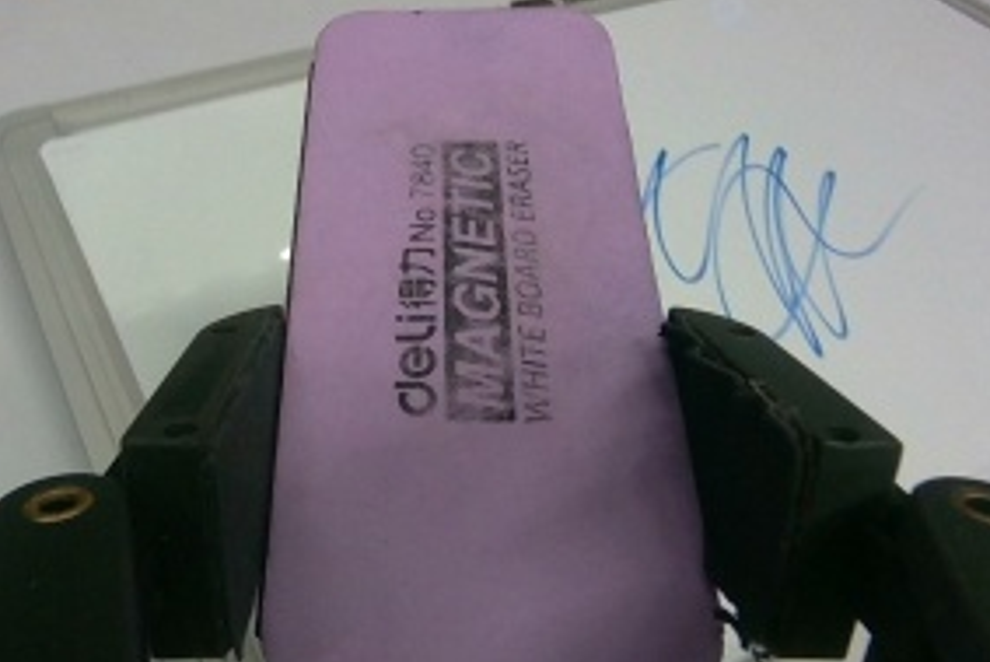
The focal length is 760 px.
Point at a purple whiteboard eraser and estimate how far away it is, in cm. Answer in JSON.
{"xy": [488, 593], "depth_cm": 8.0}
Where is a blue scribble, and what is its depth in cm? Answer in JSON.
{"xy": [764, 222], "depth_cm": 25.8}
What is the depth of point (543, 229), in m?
0.10
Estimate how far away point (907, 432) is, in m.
0.21
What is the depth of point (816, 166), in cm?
28.1
